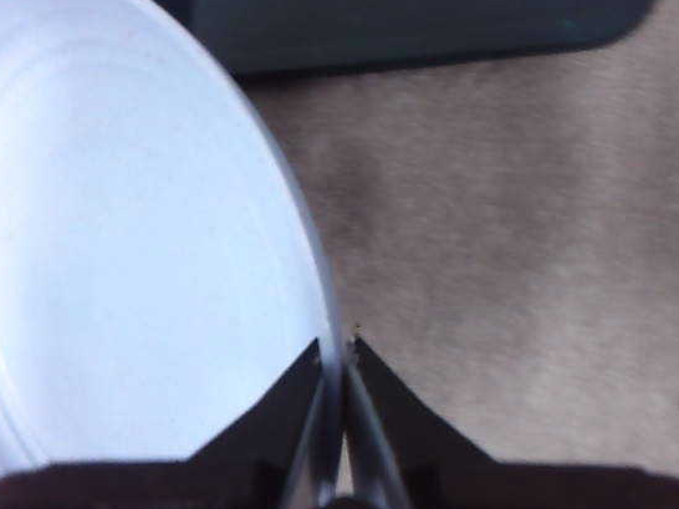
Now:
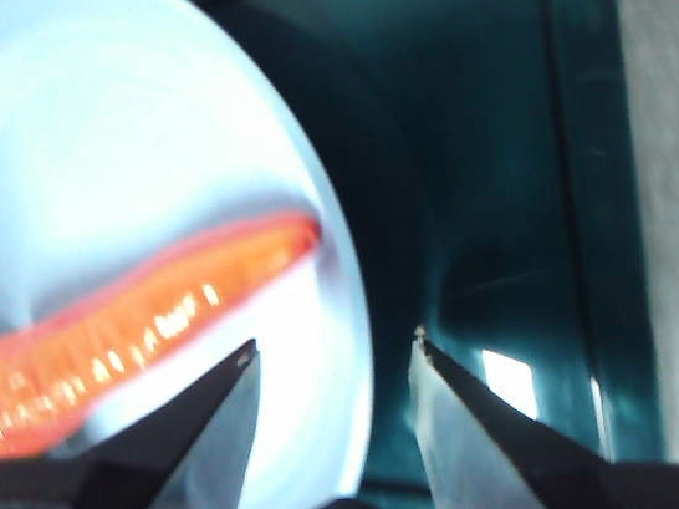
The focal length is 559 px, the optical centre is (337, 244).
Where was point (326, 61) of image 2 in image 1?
out of view
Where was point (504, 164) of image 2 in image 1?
out of view
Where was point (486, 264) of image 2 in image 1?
out of view
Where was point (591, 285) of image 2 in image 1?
out of view
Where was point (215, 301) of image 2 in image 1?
out of view
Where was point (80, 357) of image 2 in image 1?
out of view
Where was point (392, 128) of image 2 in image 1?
out of view
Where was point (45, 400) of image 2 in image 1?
out of view
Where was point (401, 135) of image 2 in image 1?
out of view
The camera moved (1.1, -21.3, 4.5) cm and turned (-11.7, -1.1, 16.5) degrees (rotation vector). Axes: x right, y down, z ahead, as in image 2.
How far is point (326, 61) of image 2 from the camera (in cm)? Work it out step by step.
In image 1: out of view, so can't triangulate
Depth by eye ≈ 14.3 cm
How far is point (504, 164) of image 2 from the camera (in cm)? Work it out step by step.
In image 1: out of view, so can't triangulate
Depth by eye ≈ 12.9 cm
